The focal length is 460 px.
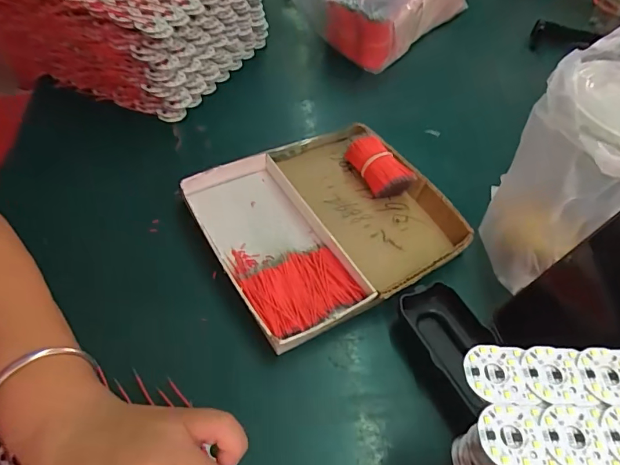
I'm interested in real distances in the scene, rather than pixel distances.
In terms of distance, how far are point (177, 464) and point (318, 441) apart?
109mm

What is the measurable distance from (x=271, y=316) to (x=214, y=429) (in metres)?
0.109

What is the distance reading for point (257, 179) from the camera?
464 millimetres

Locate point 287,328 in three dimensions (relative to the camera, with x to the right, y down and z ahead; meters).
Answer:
(-0.017, 0.073, 0.349)

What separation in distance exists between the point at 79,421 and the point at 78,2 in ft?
1.384

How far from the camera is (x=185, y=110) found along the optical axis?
1.757ft

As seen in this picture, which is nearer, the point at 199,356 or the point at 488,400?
the point at 488,400

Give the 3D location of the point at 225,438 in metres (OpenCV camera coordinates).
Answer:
(-0.047, 0.115, 0.255)

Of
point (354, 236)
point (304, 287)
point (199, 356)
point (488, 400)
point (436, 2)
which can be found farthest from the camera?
point (436, 2)

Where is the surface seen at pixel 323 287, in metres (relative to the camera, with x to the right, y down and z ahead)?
(0.011, 0.046, 0.387)

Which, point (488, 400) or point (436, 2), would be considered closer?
point (488, 400)

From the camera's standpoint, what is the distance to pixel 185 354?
344 mm

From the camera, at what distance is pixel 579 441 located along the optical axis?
0.219 metres

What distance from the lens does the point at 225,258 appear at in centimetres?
39.7

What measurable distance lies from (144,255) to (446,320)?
275mm

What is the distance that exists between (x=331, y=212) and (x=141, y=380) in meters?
0.223

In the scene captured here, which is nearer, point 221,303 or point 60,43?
point 221,303

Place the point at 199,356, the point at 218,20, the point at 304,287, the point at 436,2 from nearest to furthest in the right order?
1. the point at 199,356
2. the point at 304,287
3. the point at 218,20
4. the point at 436,2

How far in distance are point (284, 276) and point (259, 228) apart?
0.062 metres

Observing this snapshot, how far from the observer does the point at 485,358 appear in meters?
0.242

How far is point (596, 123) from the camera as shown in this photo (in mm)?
296

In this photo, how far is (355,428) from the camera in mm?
322

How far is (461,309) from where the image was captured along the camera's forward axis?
1.258 feet
